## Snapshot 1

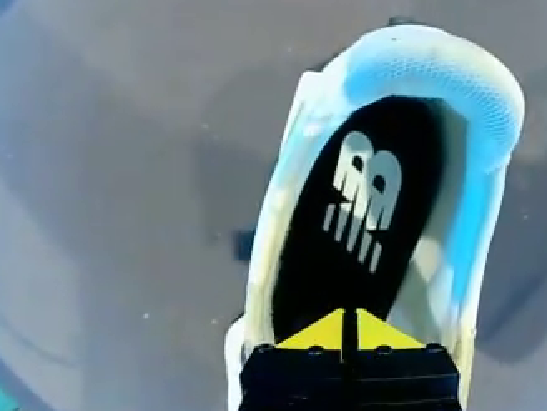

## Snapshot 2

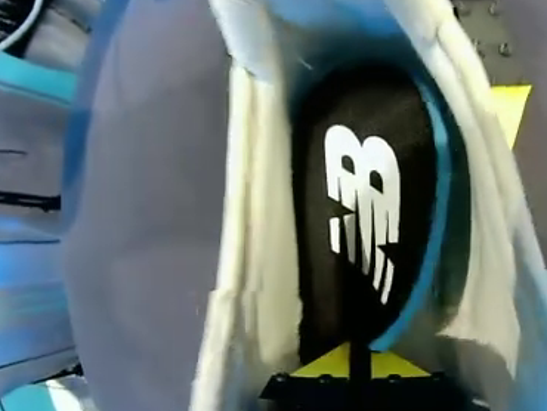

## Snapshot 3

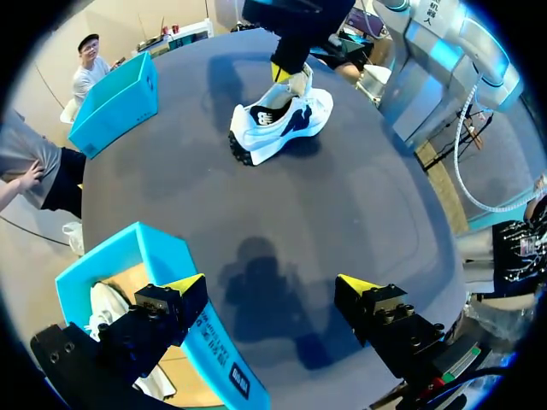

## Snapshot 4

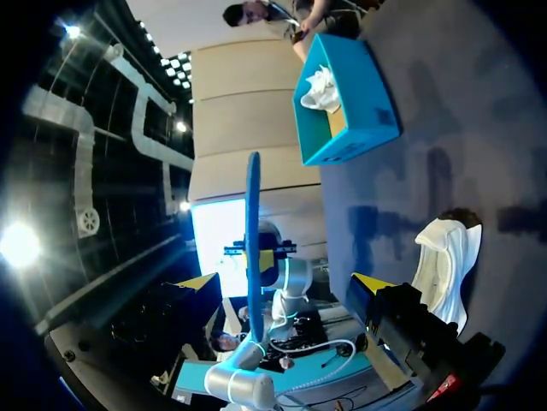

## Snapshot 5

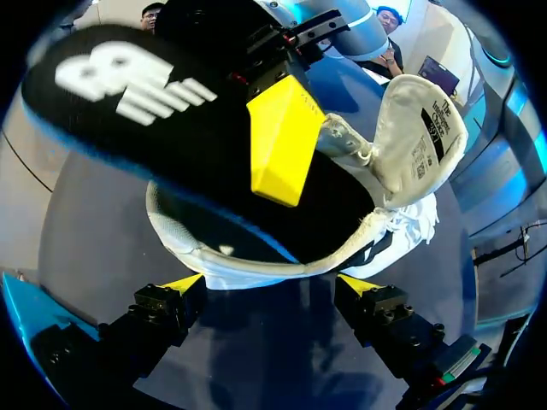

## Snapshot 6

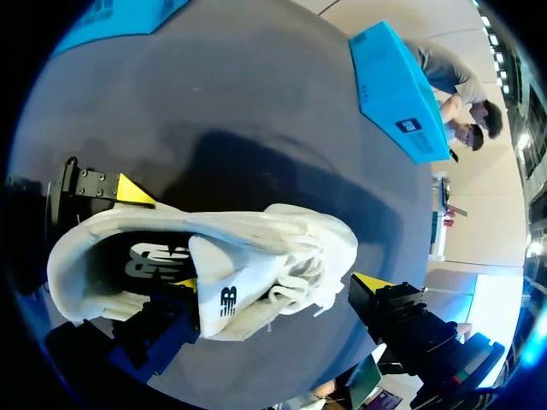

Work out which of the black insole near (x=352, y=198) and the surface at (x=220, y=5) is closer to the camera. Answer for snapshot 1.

The black insole near (x=352, y=198).

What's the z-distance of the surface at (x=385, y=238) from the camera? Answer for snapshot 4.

Roughly 43.6 cm.

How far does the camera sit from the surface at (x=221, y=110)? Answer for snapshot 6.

Roughly 17.2 cm.

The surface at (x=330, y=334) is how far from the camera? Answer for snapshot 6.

Roughly 27.3 cm.

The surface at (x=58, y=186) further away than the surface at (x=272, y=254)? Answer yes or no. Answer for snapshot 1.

Yes.

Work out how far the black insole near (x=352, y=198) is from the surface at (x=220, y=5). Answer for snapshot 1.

Roughly 12.9 cm.

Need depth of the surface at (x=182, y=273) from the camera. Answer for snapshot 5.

Roughly 16.3 cm.

